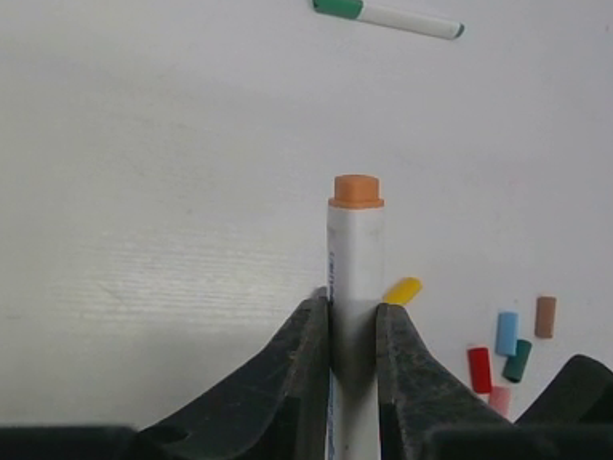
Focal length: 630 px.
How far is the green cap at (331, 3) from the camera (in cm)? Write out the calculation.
Actual size ~ 3.1 cm
Endpoints: (313, 0), (360, 10)
Apparent size = sqrt((360 - 313)**2 + (10 - 0)**2) = 48 px
Distance = focal length * actual size / apparent size = 630 * 3.1 / 48 = 40.7 cm
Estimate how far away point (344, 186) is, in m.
0.142
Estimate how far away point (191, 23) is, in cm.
33.2
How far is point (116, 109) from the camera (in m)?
0.302
